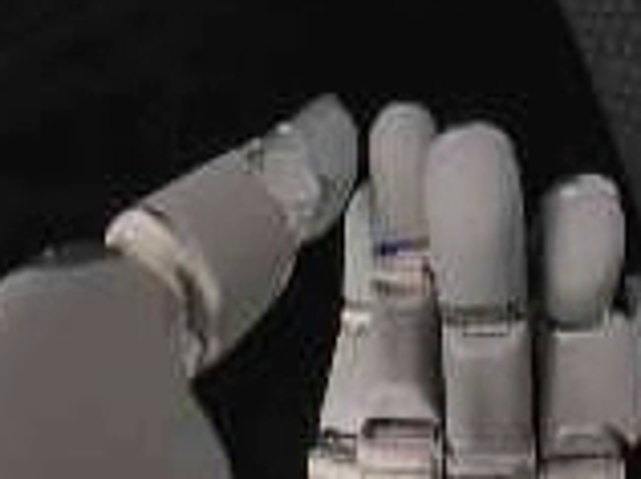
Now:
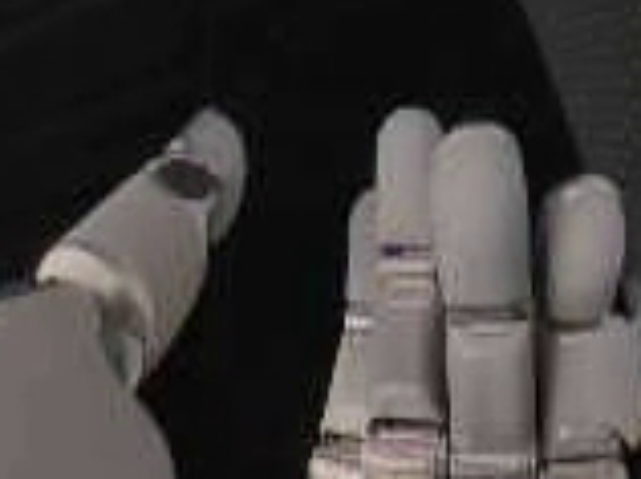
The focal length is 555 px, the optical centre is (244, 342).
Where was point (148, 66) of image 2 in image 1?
out of view
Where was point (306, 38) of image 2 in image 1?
out of view
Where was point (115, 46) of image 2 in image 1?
out of view
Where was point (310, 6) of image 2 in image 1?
out of view
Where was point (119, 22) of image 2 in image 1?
out of view
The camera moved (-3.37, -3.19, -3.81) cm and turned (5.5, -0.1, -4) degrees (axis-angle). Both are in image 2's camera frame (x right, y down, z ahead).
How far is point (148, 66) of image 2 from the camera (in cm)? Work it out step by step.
Match in image 1: out of view, so can't triangulate
Depth ≈ 97.0 cm
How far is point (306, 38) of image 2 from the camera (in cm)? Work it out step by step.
Match in image 1: out of view, so can't triangulate
Depth ≈ 89.5 cm
